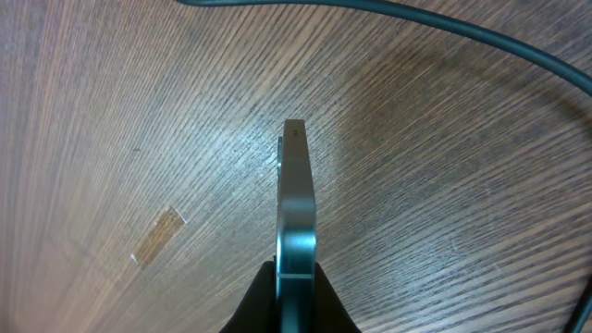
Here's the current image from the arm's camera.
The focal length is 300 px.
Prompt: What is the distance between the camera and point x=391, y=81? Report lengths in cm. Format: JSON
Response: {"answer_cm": 12.5}

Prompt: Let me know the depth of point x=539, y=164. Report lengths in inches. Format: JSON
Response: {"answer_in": 4.5}

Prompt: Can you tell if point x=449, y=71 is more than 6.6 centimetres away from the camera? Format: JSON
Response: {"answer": true}

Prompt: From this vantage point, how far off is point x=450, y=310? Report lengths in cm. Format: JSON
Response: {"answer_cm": 15.2}

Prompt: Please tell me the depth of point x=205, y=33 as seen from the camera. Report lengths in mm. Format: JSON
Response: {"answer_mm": 152}

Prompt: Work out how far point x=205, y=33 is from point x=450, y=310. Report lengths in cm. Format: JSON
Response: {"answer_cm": 18.8}

